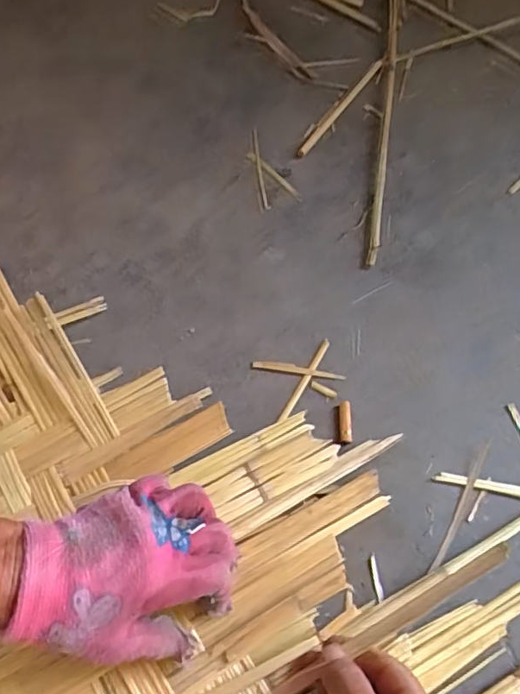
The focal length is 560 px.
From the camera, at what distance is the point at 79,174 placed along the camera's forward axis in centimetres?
54.9

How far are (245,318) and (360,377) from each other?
0.355 feet

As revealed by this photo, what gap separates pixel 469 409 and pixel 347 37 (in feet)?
1.497

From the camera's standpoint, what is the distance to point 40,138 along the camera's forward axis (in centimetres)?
58.6

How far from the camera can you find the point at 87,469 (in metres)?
0.372

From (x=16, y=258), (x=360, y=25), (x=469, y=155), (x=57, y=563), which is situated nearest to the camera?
(x=57, y=563)

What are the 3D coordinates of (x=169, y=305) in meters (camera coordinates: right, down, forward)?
(-0.078, -0.035, 0.478)

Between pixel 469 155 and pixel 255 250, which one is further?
pixel 469 155

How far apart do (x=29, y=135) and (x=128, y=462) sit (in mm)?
405

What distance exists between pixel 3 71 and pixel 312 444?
1.928ft

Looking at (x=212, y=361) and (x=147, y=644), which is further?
(x=212, y=361)

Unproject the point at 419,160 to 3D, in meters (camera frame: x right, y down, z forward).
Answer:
(0.159, -0.186, 0.591)

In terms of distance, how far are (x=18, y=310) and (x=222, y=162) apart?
25.8cm

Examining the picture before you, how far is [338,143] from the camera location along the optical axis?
0.590m

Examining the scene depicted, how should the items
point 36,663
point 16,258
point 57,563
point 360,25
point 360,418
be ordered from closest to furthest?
1. point 57,563
2. point 36,663
3. point 360,418
4. point 16,258
5. point 360,25

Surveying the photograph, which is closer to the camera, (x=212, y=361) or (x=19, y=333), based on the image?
(x=19, y=333)

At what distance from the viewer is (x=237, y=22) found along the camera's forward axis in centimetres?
67.3

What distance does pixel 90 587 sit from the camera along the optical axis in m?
0.275

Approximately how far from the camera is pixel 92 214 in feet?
1.711

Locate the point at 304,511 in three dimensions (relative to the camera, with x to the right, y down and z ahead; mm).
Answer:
(31, 115, 387)

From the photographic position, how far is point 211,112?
1.990 ft

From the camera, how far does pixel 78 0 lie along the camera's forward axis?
675 mm

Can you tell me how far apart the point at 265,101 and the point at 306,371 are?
1.045 ft
